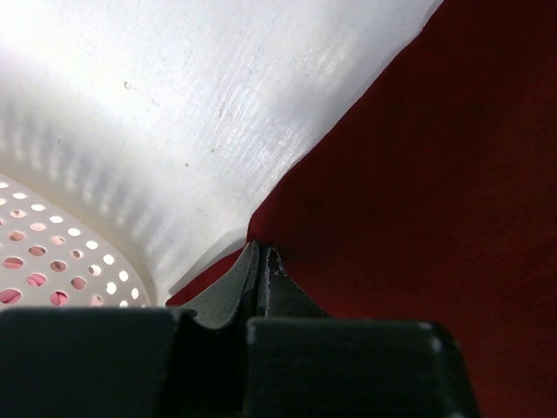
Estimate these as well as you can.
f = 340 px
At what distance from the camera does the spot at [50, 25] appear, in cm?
15.0 cm

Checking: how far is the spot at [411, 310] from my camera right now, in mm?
161 mm

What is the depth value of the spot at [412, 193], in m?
0.138 m

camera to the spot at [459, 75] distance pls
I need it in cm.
11.8 cm

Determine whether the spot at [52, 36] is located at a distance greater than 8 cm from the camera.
yes

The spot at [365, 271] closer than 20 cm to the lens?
yes

